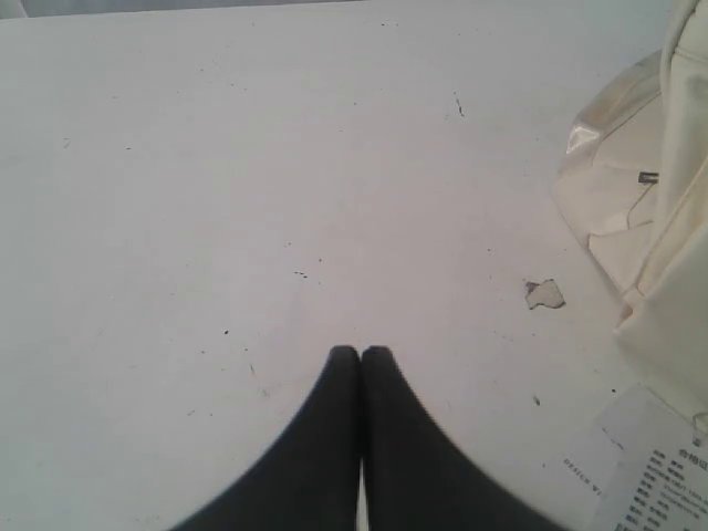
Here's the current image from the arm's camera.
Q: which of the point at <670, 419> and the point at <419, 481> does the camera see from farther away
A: The point at <670, 419>.
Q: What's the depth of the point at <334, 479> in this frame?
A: Roughly 70 mm.
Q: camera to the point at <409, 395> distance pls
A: Roughly 92 mm.
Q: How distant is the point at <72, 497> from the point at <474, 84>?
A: Roughly 422 mm.
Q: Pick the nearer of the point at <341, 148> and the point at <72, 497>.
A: The point at <72, 497>.
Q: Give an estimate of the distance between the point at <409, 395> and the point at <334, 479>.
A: Roughly 26 mm.
